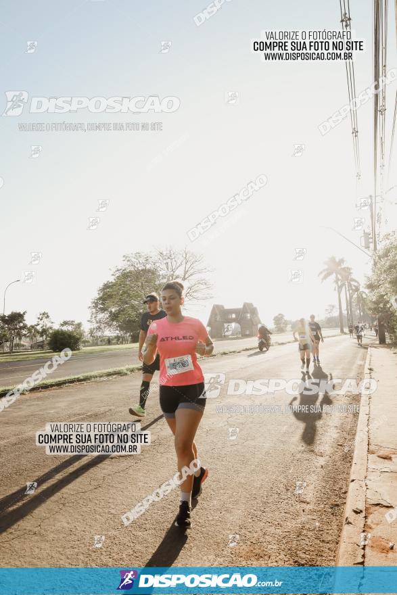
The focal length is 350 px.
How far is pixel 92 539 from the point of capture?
2.81m

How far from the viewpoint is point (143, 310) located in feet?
154

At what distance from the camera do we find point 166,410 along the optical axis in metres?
3.35

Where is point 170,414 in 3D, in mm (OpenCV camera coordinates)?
(-271, 1113, 3363)

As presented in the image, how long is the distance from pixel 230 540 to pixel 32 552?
1505mm

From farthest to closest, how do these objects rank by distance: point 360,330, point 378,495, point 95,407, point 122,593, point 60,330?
point 60,330 → point 360,330 → point 95,407 → point 378,495 → point 122,593

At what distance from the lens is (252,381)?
10.8m

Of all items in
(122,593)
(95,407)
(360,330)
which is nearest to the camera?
(122,593)

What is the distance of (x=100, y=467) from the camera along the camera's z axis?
4383 millimetres

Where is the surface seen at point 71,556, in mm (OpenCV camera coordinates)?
(-937, 1907, 2598)

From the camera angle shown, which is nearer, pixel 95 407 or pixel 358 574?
pixel 358 574

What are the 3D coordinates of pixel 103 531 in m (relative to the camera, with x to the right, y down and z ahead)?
(-0.79, 1.93, 2.91)

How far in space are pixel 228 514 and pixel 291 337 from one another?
1823 inches

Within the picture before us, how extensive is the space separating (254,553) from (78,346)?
1476 inches

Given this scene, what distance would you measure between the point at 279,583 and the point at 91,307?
76730 millimetres

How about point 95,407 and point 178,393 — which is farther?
point 95,407

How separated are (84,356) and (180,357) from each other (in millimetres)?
25282

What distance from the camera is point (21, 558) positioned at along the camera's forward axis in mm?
2586

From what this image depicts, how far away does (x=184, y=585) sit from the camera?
7.65ft

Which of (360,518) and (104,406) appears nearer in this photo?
(360,518)

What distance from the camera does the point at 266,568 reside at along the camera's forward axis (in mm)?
2424

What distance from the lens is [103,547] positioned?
2.68 metres

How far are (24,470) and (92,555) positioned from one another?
2.17 metres
